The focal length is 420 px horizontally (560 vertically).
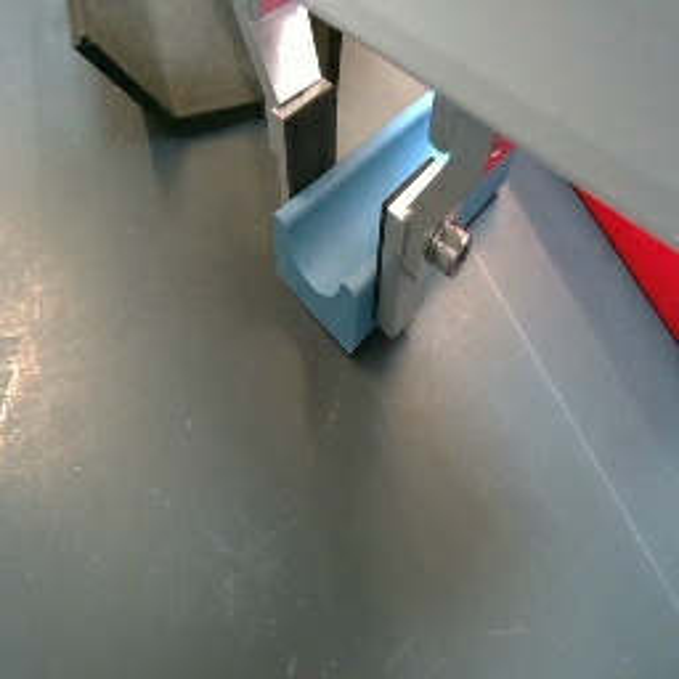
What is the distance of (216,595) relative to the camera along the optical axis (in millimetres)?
107

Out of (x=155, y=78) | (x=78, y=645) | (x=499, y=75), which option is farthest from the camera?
(x=155, y=78)

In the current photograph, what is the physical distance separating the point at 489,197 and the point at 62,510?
0.578 ft

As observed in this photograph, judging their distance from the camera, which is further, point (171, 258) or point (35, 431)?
point (171, 258)

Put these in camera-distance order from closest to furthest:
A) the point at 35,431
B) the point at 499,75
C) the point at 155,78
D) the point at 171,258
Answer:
1. the point at 499,75
2. the point at 35,431
3. the point at 171,258
4. the point at 155,78

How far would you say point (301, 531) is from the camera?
0.12 m

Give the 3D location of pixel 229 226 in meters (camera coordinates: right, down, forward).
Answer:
(-0.040, -0.033, 0.162)

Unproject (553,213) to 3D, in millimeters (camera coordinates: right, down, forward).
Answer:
(98, -42, 182)

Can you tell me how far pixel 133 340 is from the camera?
13.7 cm

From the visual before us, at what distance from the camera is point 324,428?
13.0cm

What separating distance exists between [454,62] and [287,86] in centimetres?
7.9

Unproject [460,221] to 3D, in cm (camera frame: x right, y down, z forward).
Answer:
(5.1, -3.5, 16.3)

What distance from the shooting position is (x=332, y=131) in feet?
0.50

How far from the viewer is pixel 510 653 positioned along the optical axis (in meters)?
0.11

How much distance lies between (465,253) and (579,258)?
85 mm

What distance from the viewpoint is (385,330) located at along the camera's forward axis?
0.14 metres

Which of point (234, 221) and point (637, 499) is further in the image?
point (234, 221)

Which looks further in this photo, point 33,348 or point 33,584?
point 33,348

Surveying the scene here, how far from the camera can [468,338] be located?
0.15m

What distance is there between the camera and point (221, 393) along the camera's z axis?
13.2 centimetres

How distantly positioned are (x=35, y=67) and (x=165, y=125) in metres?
0.07

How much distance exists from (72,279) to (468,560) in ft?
0.48

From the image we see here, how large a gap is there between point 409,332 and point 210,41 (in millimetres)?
150
